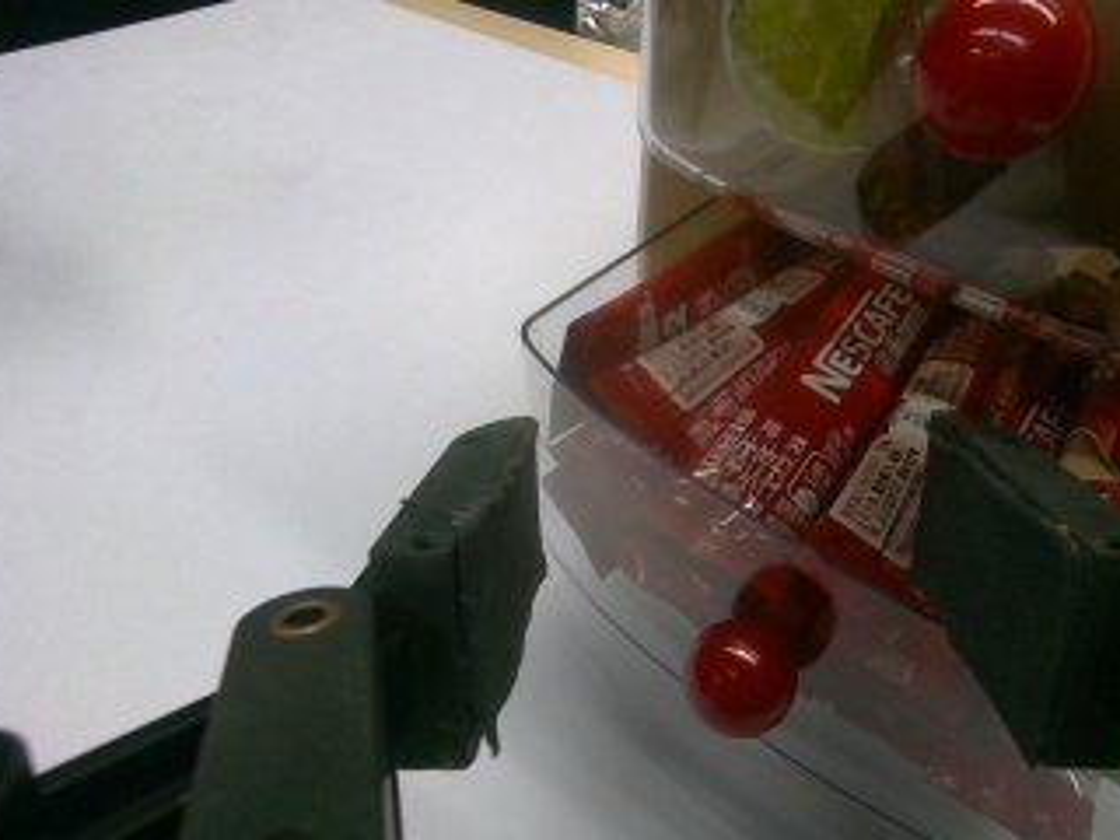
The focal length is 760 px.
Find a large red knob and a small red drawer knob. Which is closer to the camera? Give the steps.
Large red knob: at (1002, 71), depth ~ 7.4 cm
Small red drawer knob: at (743, 677), depth ~ 10.0 cm
Depths: 7.4 < 10.0
Answer: large red knob
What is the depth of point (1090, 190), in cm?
9.0
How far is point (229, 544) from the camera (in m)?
0.195
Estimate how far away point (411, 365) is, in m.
0.245
